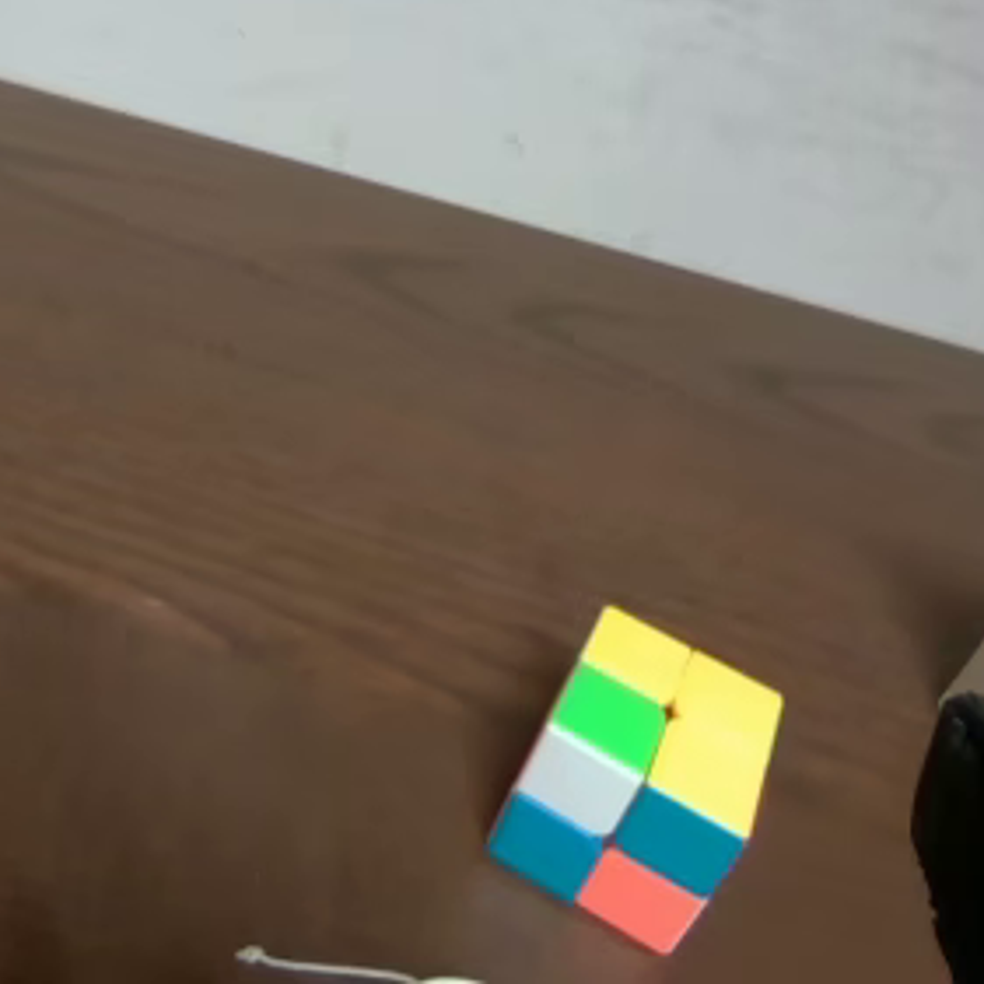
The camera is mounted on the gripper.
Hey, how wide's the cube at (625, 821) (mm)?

49 millimetres

